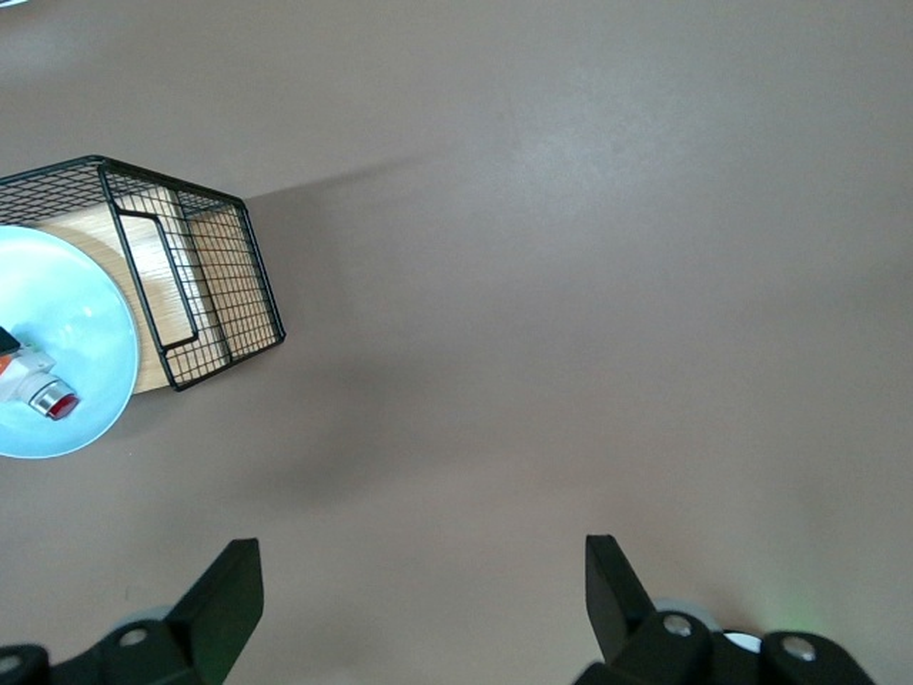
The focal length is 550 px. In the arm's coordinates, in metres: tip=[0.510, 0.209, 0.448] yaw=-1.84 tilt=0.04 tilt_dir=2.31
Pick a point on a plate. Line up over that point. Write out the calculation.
Plate: at (62, 306)
Where the gripper would land: (455, 336)
Gap right in the picture: about -0.312 m
Gap up in the picture: about 0.052 m
Picture right, in the arm's axes = (cos(yaw), sin(yaw)) = (cos(-1.84), sin(-1.84)) = (-0.266, -0.964)
Picture up, in the arm's axes = (-sin(yaw), cos(yaw)) = (0.964, -0.266)
Move = gap right * picture right + gap up * picture up = -0.312 * (-0.266, -0.964) + 0.052 * (0.964, -0.266) = (0.133, 0.287) m
Target = tip + move = (0.510, 0.209) + (0.133, 0.287) = (0.643, 0.496) m
Length of the move = sqrt(0.133^2 + 0.287^2) = 0.316 m
Lined up before the move (within 0.02 m)? 0.316 >= 0.02, so no
